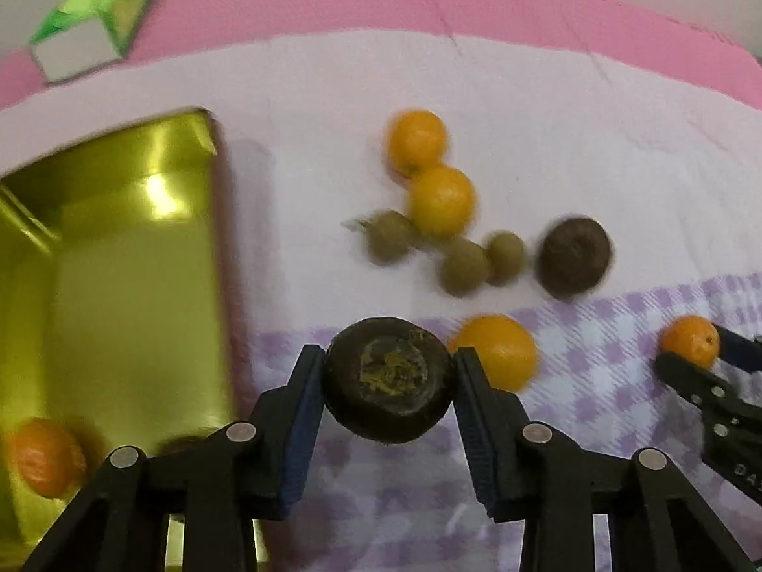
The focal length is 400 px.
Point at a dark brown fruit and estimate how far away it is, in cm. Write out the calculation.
Pixel: (390, 376)
Opposite edges: (324, 362), (452, 397)
Span in the image = √((452 − 324)² + (397 − 362)²) = 133 px
Physical span ≈ 3.7 cm
Depth = focal length × physical span / span in the image = 400 × 3.7 / 133 = 11.1 cm
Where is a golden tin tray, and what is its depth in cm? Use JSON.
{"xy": [95, 318], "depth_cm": 17.6}
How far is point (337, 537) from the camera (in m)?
0.142
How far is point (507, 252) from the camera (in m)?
0.191
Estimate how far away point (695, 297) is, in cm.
20.9
